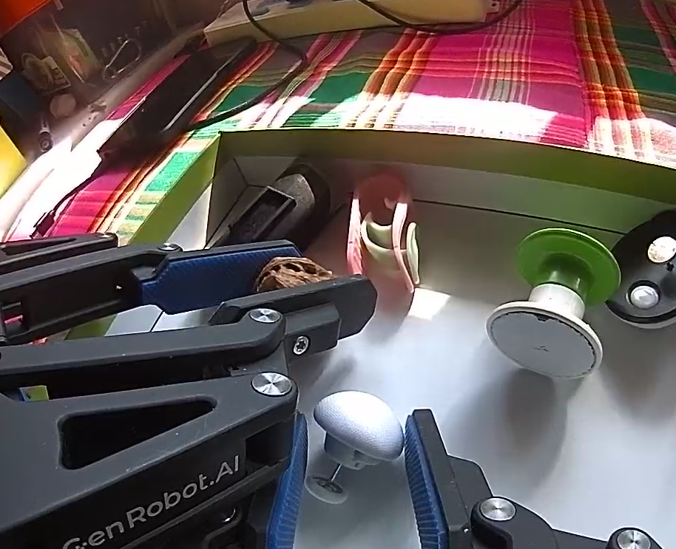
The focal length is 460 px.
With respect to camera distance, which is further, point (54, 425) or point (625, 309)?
point (625, 309)

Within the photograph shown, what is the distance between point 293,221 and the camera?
0.173m

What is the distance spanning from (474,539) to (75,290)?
118 millimetres

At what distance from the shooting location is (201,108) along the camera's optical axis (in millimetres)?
305

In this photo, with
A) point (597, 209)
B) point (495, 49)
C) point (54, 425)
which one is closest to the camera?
point (54, 425)

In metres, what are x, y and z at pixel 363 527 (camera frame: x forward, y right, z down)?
(0.112, 0.007, 0.070)

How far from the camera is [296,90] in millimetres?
282

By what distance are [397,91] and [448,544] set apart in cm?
23.6

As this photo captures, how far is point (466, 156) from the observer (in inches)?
6.12

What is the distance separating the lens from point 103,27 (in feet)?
1.367

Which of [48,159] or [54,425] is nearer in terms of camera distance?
[54,425]

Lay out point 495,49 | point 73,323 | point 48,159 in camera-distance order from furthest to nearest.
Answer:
1. point 48,159
2. point 495,49
3. point 73,323

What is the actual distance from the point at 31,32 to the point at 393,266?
20.25 inches

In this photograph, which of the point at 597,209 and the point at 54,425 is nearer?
the point at 54,425

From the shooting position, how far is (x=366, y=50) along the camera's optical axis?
0.971 ft

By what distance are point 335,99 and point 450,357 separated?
0.182 metres

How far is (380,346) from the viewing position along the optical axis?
148 mm

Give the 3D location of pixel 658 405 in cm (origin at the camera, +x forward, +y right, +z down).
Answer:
(10.8, 9.6, 3.7)

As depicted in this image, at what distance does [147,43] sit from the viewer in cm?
47.7

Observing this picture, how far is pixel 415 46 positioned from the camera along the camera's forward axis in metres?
0.286

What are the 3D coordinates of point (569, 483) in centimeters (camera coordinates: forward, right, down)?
(10.4, 6.4, 5.7)

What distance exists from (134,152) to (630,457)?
0.325 metres

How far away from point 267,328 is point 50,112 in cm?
52.2
